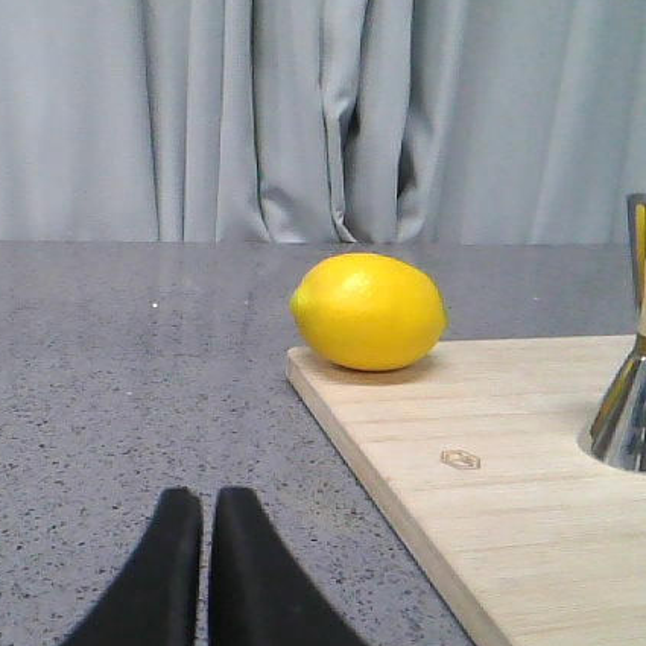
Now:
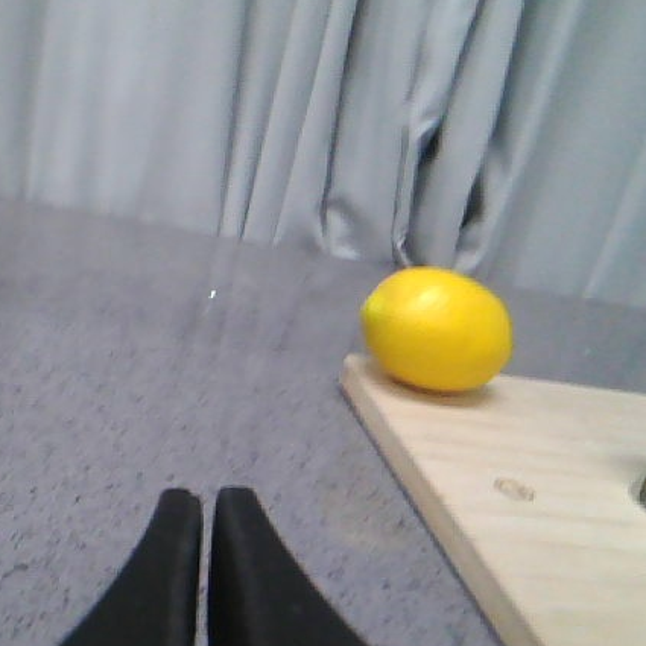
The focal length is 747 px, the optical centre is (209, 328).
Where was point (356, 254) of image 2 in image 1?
[300, 238]
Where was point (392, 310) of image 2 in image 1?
[319, 301]
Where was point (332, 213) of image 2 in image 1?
[268, 203]
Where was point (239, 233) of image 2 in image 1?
[179, 237]
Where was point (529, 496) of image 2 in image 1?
[476, 464]
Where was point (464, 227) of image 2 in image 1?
[400, 195]
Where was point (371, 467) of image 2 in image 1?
[322, 459]
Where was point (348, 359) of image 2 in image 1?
[290, 353]
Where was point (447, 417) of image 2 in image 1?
[392, 395]
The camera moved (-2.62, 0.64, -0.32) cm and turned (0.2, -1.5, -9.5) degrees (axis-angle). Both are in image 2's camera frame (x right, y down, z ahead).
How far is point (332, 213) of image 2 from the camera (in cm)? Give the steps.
Same point in image 1: (268, 203)
Lens distortion: small
Without the rotation = (268, 203) rotated by (-0.2, 1.5, 9.5) degrees = (307, 218)
Parallax in x = 307 − 332 = -25 px
Pixels from centre = 307 − 209 = 98 px
Depth = (focal length × move right − pixels from centre × move ahead) / parallax = (747 × (-2.62) − 98 × (-0.32)) / (-25) = (-1957.14 − (-31.36)) / (-25) = -1925.78 / (-25) = 77.0 cm
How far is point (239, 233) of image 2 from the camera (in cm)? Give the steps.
Same point in image 1: (179, 237)
Lens distortion: small
Without the rotation = (179, 237) rotated by (-0.2, 1.5, 9.5) degrees = (214, 238)
Parallax in x = 214 − 239 = -25 px
Pixels from centre = 214 − 209 = 5 px
Depth = (focal length × move right − pixels from centre × move ahead) / parallax = (747 × (-2.62) − 5 × (-0.32)) / (-25) = (-1957.14 − (-1.6)) / (-25) = -1955.54 / (-25) = 78.2 cm
